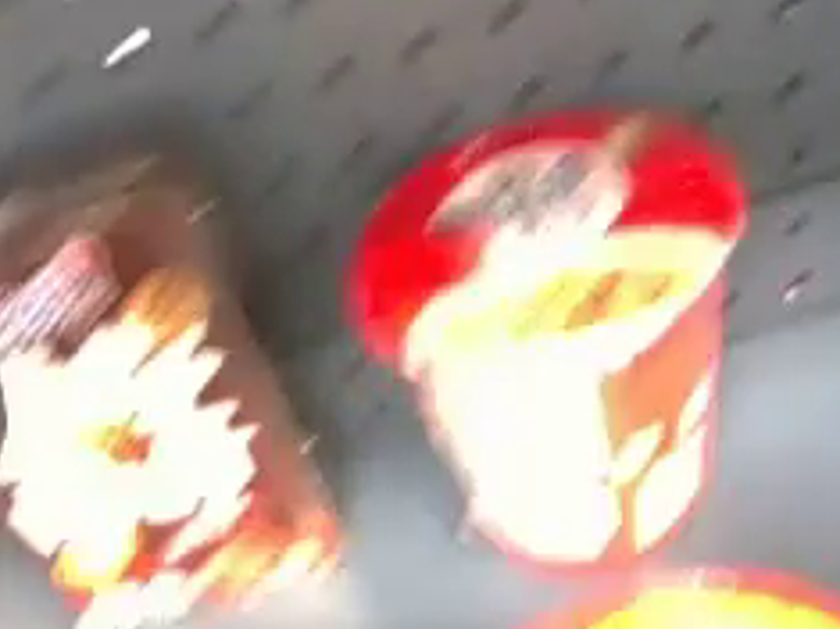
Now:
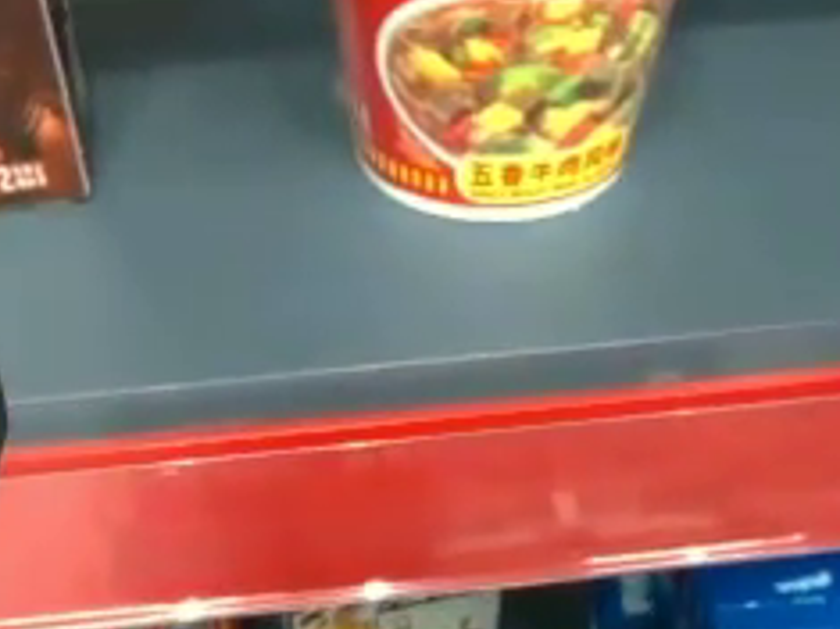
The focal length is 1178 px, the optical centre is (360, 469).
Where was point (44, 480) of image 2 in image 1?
out of view
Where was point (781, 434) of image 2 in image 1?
out of view
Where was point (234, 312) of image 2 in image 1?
out of view
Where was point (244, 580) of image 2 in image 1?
out of view
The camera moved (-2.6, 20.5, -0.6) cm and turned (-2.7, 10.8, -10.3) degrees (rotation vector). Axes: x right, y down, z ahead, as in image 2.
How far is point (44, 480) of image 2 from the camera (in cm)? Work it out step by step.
Match in image 1: out of view, so can't triangulate
Estimated depth: about 21.7 cm
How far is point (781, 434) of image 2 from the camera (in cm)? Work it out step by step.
Match in image 1: out of view, so can't triangulate
Estimated depth: about 22.5 cm
